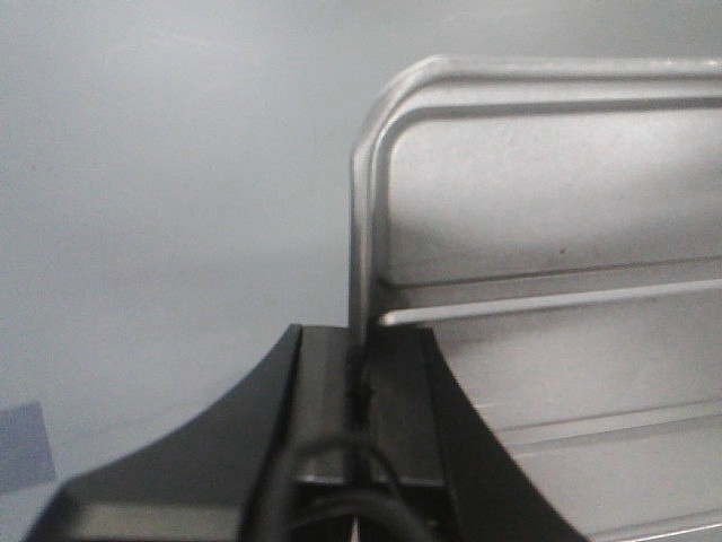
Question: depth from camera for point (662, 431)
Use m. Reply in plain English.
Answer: Looking through the camera, point (662, 431) is about 0.175 metres away.

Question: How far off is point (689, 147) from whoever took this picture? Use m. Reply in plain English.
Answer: Judging by eye, point (689, 147) is 0.142 metres from the camera.

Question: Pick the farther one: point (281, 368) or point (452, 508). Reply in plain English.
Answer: Between point (281, 368) and point (452, 508), the one lying at greater depth is point (281, 368).

